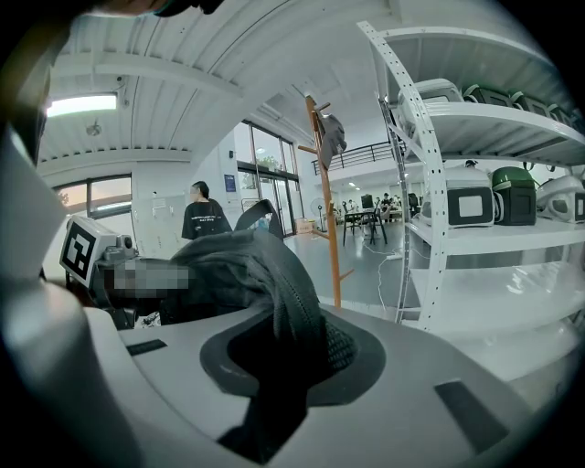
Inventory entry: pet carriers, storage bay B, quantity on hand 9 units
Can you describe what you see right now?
I see a bright, white-walled indoor space with dark fabric close in front of me, a person in a black T-shirt to the left, a wooden coat rack in the middle, and white metal shelves holding plastic cases on the right.
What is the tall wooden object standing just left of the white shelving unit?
It is a wooden coat rack with something grey hanging on it.
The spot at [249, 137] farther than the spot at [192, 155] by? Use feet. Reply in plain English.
About 5.4 ft.
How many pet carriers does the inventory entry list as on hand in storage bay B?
The entry lists 9 units on hand.
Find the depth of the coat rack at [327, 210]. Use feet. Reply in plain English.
It's about 1.9 ft away.
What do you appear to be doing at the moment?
I appear to be handling a dark fabric item near the coat rack.
